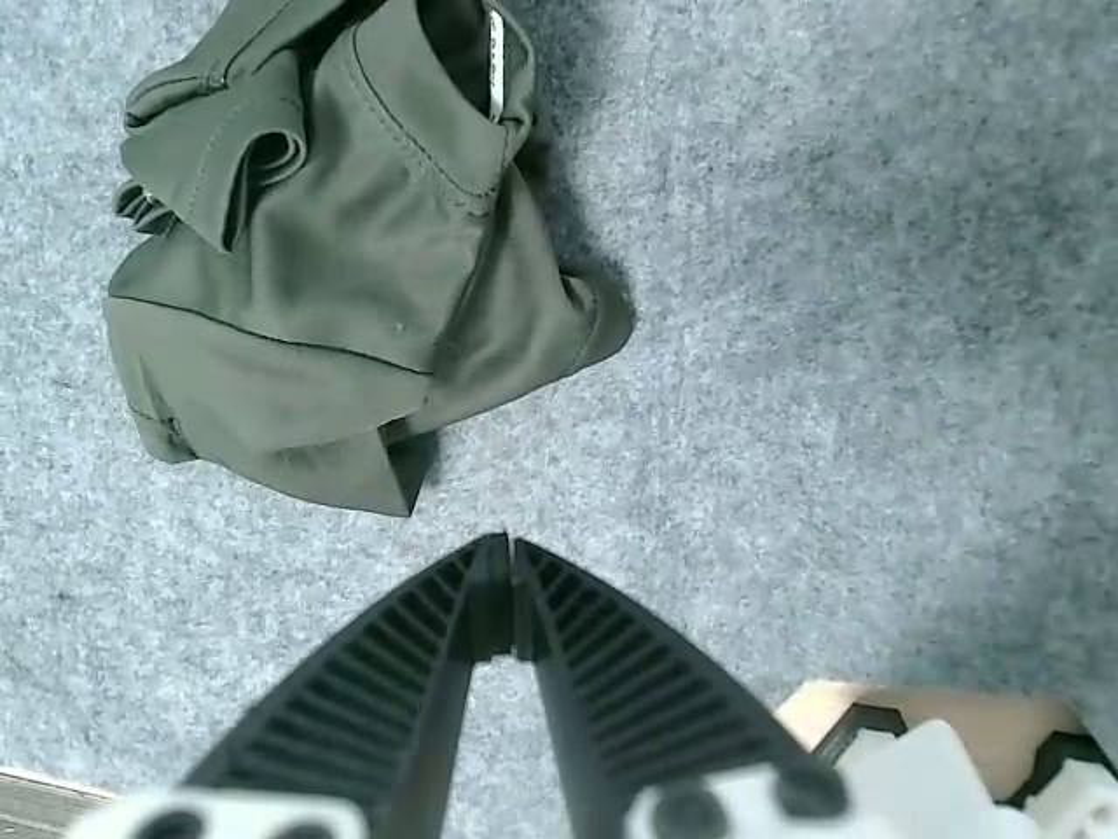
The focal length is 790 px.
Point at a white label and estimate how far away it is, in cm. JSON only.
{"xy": [498, 60], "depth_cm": 19.9}
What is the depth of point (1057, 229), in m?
0.211
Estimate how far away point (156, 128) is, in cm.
21.0
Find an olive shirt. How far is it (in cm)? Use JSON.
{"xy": [334, 282], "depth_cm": 20.7}
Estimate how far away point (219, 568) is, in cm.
28.5
